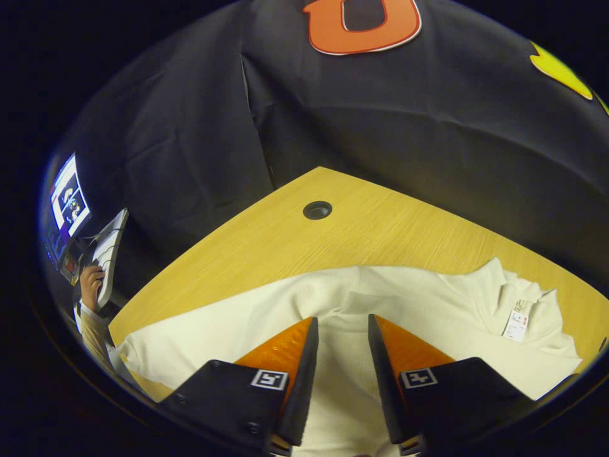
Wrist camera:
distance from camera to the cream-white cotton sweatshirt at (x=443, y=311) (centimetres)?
approximately 18.1cm
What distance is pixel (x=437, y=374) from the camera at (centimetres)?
approximately 5.0cm
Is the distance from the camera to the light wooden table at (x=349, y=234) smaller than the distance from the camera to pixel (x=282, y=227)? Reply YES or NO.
YES
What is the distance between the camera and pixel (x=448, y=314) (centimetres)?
approximately 17.5cm
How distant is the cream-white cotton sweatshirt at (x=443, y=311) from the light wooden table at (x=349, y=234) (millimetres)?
approximately 199mm
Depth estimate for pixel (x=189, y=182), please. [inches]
approximately 26.0in
